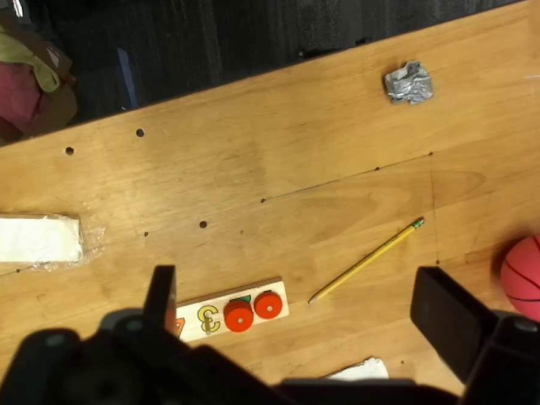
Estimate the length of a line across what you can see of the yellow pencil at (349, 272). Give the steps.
Real size: about 18.2 cm
Edges: (308, 303), (423, 219)
Apparent size = sqrt((423 - 308)^2 + (303 - 219)^2) = 142 px
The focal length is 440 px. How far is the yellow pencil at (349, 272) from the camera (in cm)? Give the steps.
Depth = focal length * real size / apparent size = 440 * 18.2 / 142 = 56.4 cm
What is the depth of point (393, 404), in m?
0.090
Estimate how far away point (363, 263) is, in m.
0.574
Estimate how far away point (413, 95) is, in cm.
50.3
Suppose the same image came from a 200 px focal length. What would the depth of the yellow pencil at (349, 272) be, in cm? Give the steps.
Depth = focal length * real size / apparent size = 200 * 18.2 / 142 = 25.6 cm
